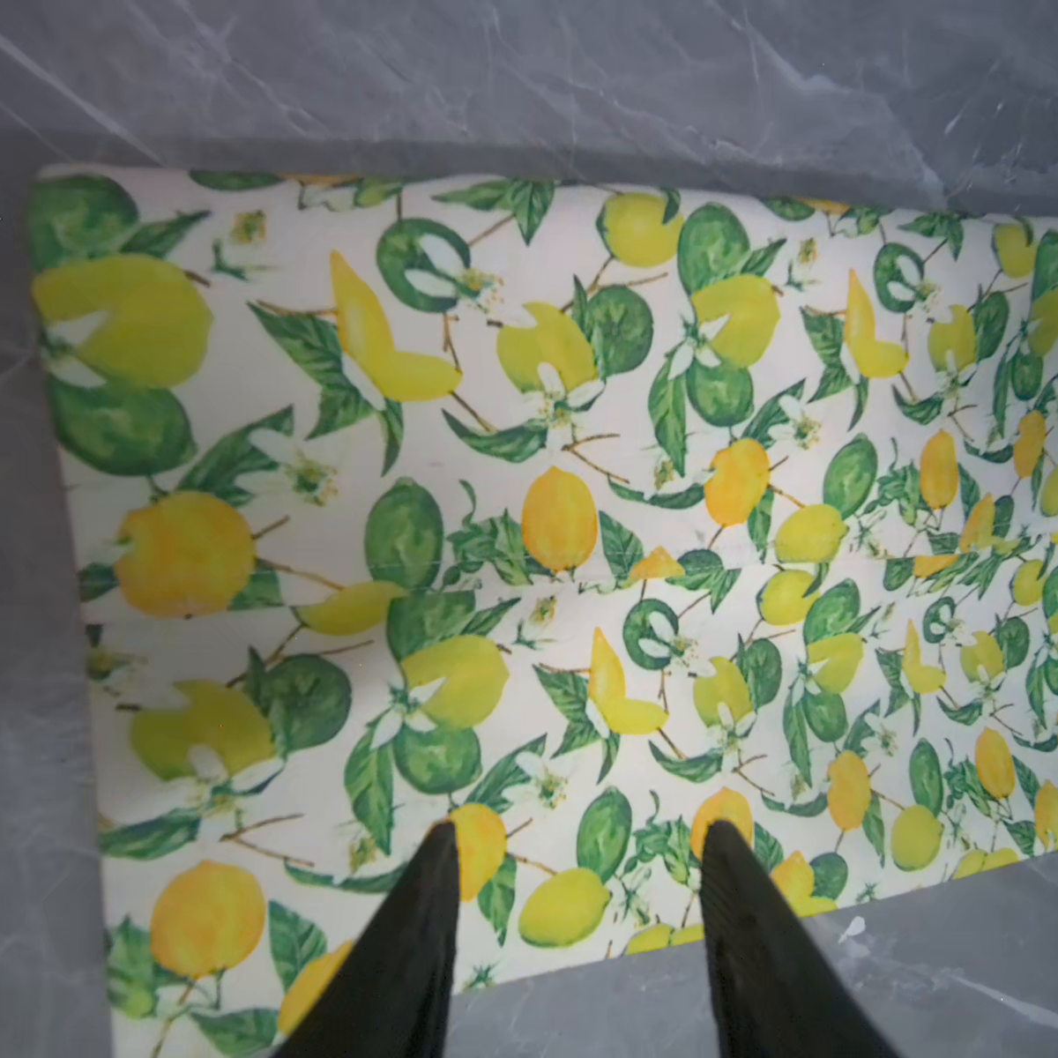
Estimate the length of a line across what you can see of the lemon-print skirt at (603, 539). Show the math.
Actual size ≈ 19.4 cm
Opposite edges: (592, 960), (614, 186)
Size in the image = sqrt((614 - 592)^2 + (960 - 186)^2) = 774 px
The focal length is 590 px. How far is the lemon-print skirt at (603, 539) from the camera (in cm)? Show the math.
Distance from the camera = focal length * actual size / size in the image = 590 * 19.4 / 774 = 14.8 cm
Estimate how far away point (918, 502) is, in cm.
19.6
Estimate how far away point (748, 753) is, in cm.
18.3
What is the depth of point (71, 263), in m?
0.105
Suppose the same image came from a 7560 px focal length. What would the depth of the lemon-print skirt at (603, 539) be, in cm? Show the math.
Distance from the camera = focal length * actual size / size in the image = 7560 * 19.4 / 774 = 189.5 cm
